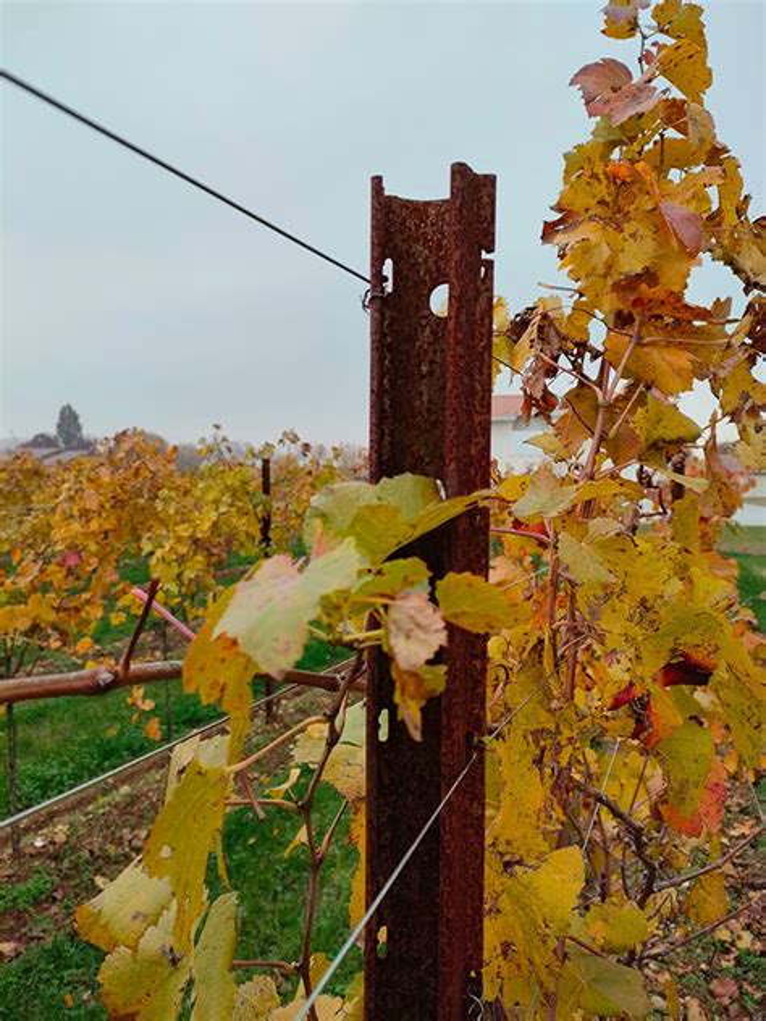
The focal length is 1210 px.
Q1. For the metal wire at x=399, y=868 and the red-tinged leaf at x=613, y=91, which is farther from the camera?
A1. the red-tinged leaf

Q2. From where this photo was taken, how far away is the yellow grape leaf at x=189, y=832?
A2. 524 millimetres

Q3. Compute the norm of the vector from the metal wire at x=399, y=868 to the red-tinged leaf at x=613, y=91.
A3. 588 millimetres

